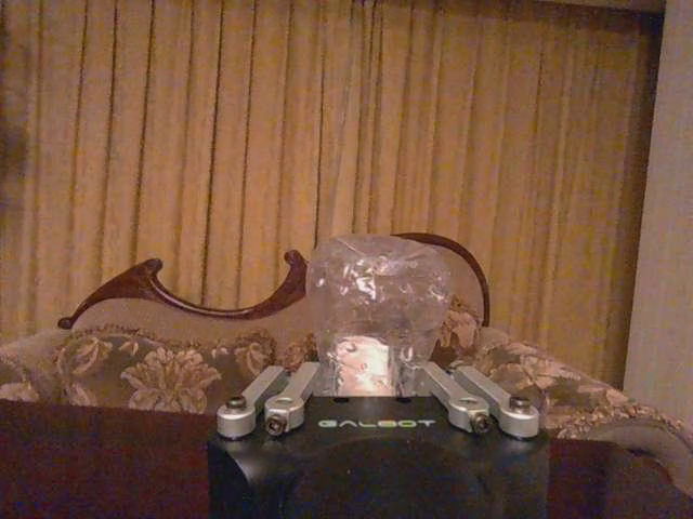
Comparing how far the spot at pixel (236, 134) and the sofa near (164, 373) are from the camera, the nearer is the sofa near (164, 373).
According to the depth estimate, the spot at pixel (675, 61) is 5.8ft from the camera.
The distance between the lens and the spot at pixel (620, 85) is 7.4ft.
